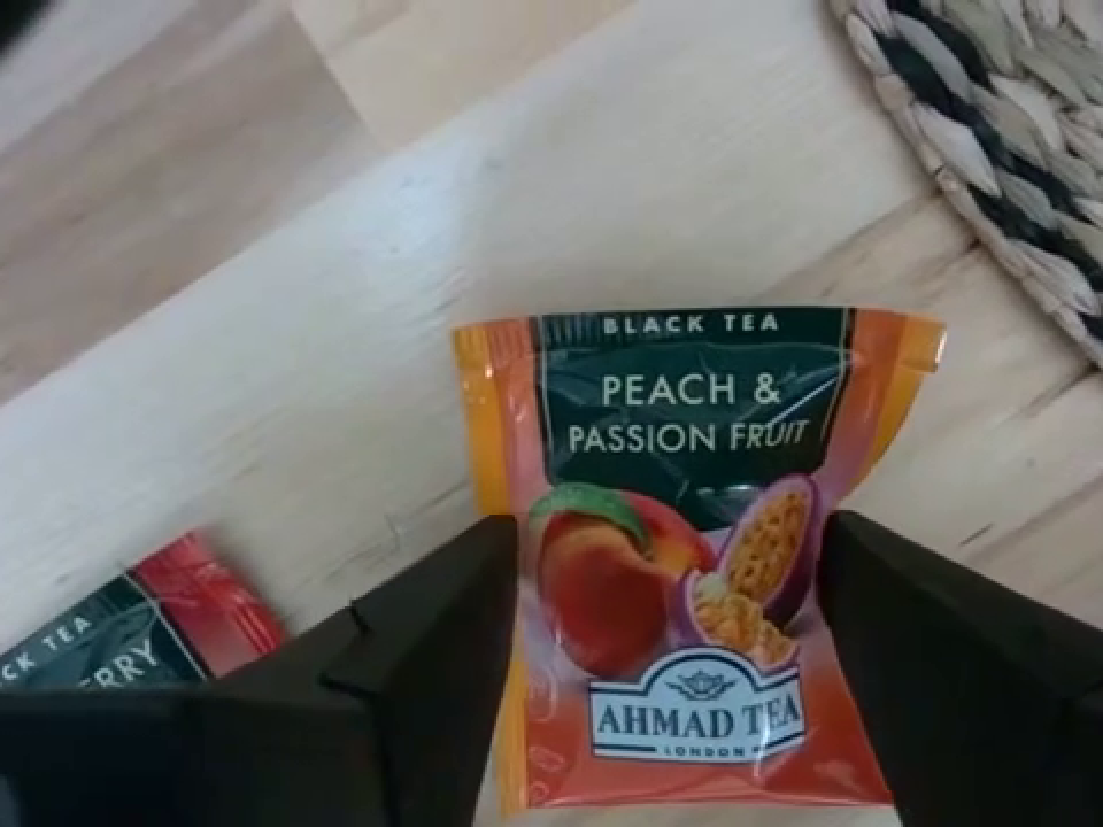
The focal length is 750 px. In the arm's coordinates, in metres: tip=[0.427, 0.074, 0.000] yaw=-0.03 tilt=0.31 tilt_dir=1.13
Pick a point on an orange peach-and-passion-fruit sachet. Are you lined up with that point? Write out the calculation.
Orange peach-and-passion-fruit sachet: pixel (706, 552)
Spot straight below the gripper: (675, 550)
Gap right in the image ≈ 0.002 m
Gap up in the image ≈ 0.003 m
Image right, in the arm's axes = (cos(yaw), sin(yaw)) = (cos(-0.03), sin(-0.03)) = (1.000, -0.030)
Image up, in the arm's axes = (-sin(yaw), cos(yaw)) = (0.030, 1.000)
Move = gap right * image right + gap up * image up = 0.002 * (1.000, -0.030) + 0.003 * (0.030, 1.000) = (0.002, 0.003) m
New position = tip + move = (0.427, 0.074) + (0.002, 0.003) = (0.429, 0.077) m
Distance to move = sqrt(0.002^2 + 0.003^2) = 0.004 m
Lined up (within 0.02 m)? 0.004 < 0.02, so yes
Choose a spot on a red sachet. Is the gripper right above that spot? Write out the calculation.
Red sachet: pixel (157, 621)
Spot straight below the gripper: (675, 550)
Gap right in the image ≈ -0.075 m
Gap up in the image ≈ -0.009 m
Image right, in the arm's axes = (cos(yaw), sin(yaw)) = (cos(-0.03), sin(-0.03)) = (1.000, -0.030)
Image up, in the arm's axes = (-sin(yaw), cos(yaw)) = (0.030, 1.000)
Move = gap right * image right + gap up * image up = -0.075 * (1.000, -0.030) + (-0.009) * (0.030, 1.000) = (-0.075, -0.007) m
New position = tip + move = (0.427, 0.074) + (-0.075, -0.007) = (0.352, 0.067) m
Distance to move = sqrt((-0.075)^2 + (-0.007)^2) = 0.075 m
Lined up (within 0.02 m)? 0.075 >= 0.02, so no
